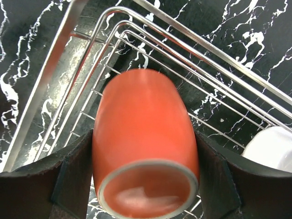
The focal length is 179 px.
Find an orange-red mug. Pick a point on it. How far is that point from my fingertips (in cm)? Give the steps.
Where the fingertips would meet: at (145, 134), depth: about 14.9 cm
Orange-red mug: at (143, 151), depth: about 9.0 cm
Forward = object depth - fingertip depth = 9.0 - 14.9 = -5.9 cm
Right of the fingertips: about 0.0 cm
Down from the fingertips: about 0.1 cm
Total distance = sqrt(forward^2 + right^2 + down^2) = sqrt((-5.9)^2 + 0.0^2 + 0.1^2) = 5.9 cm
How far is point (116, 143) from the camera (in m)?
0.097
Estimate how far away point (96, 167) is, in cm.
10.0
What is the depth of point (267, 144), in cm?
17.4
